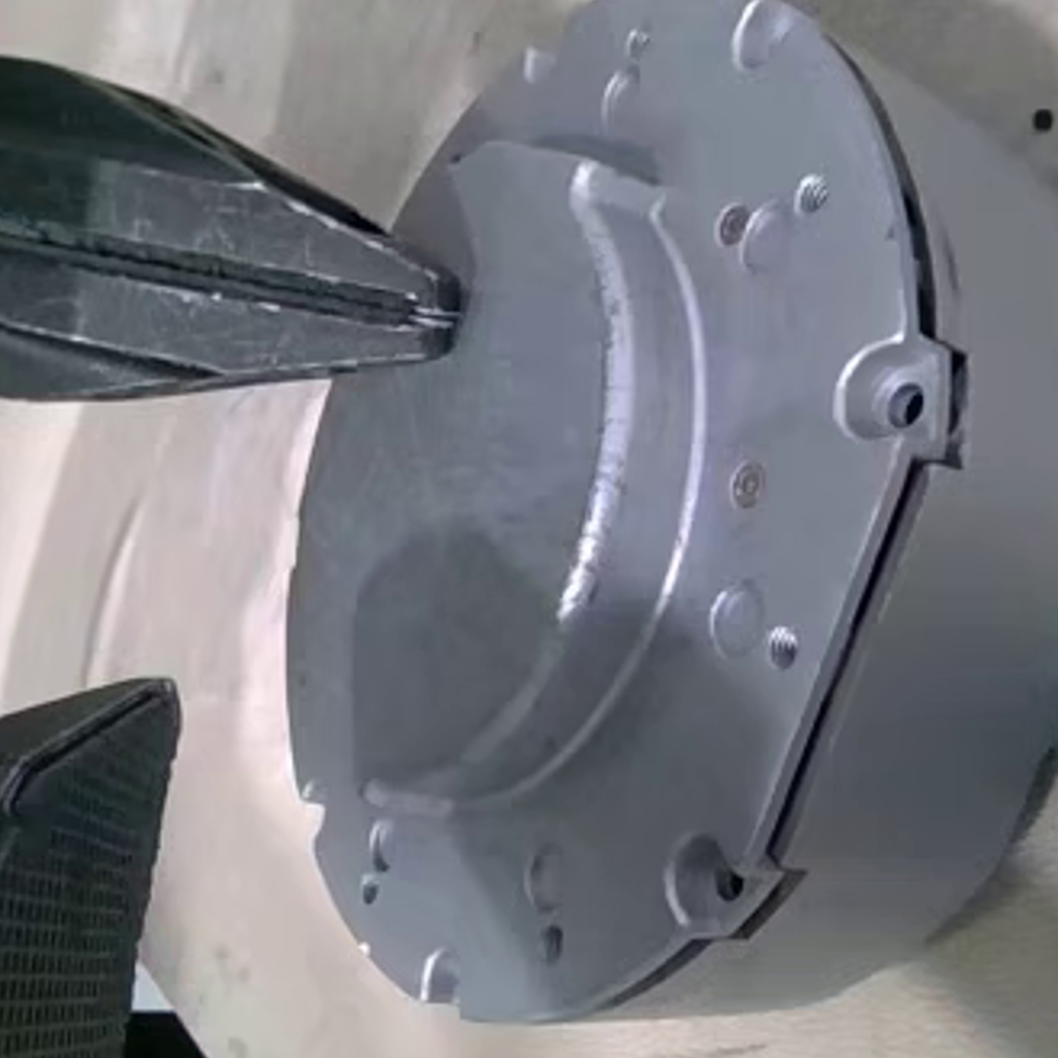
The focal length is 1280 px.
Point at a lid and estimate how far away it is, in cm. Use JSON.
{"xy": [609, 503], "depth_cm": 9.9}
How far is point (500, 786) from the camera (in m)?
0.110
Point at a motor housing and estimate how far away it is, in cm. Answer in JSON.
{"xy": [992, 567], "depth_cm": 8.6}
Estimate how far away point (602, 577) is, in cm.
10.0
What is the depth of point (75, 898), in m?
0.079
